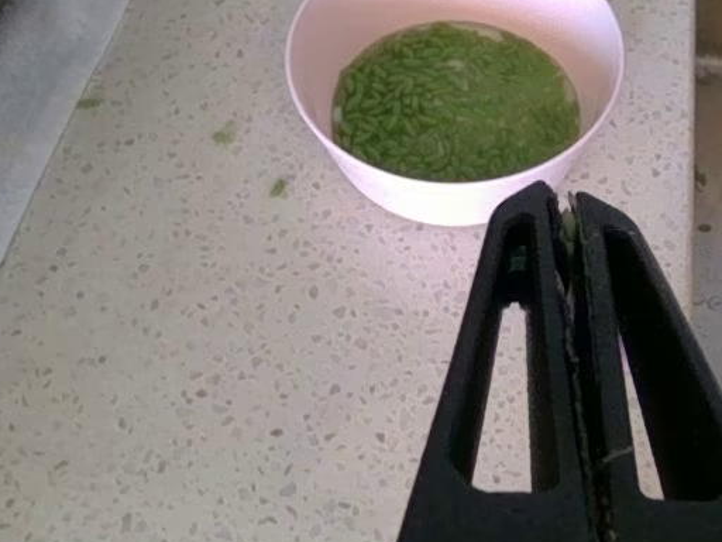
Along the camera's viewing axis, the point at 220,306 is 30.9 cm out.
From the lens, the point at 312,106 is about 31.2 cm away.
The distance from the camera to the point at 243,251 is 31.9 cm.
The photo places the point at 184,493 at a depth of 27.9 cm.
